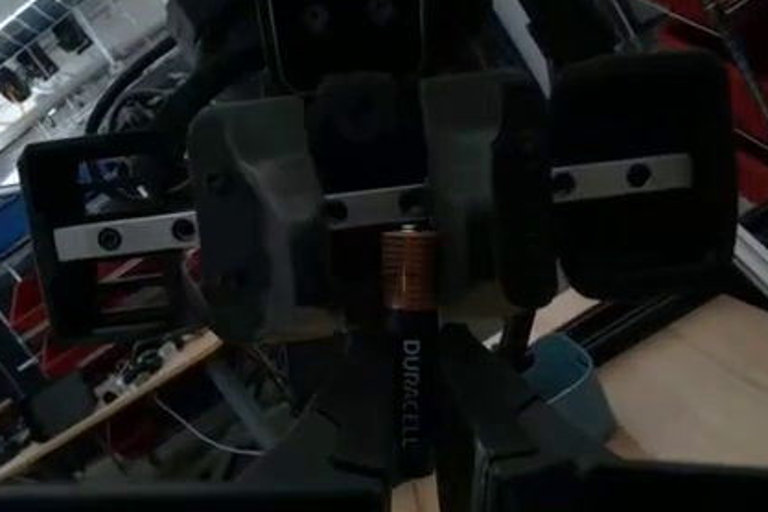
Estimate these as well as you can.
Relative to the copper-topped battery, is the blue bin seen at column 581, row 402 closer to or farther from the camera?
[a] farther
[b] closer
a

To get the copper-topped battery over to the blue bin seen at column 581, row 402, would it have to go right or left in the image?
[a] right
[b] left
a

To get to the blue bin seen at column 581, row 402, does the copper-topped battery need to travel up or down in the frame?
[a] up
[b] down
b

